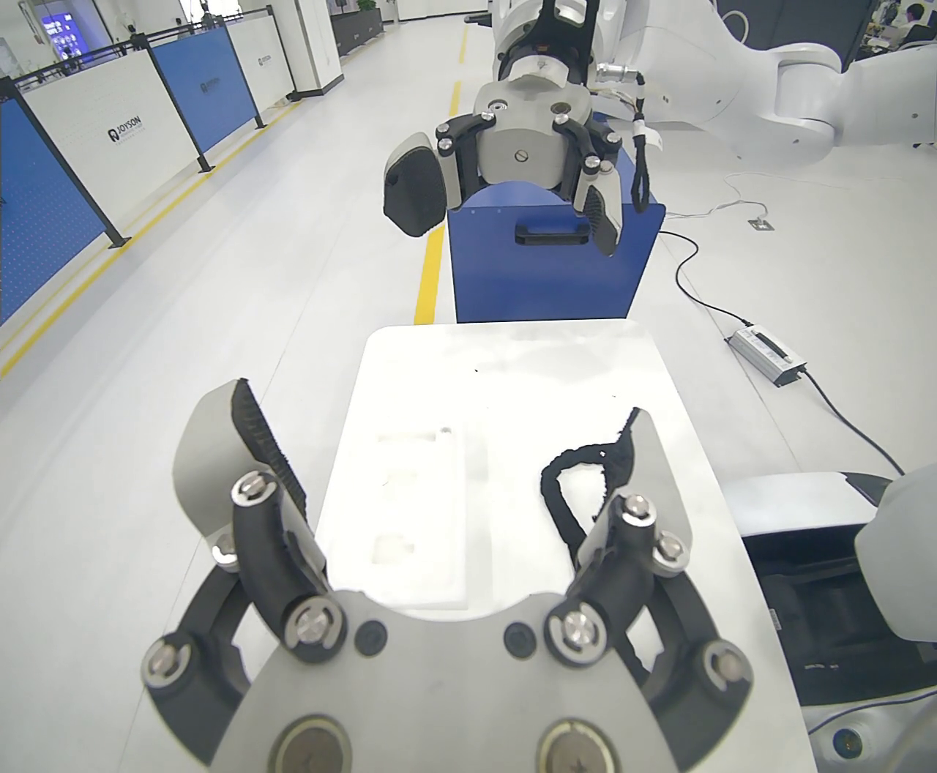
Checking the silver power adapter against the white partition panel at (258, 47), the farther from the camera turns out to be the white partition panel.
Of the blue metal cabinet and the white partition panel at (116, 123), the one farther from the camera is the white partition panel.
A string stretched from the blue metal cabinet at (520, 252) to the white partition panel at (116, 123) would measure 371.2 cm.
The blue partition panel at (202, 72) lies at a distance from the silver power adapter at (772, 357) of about 518.8 cm.
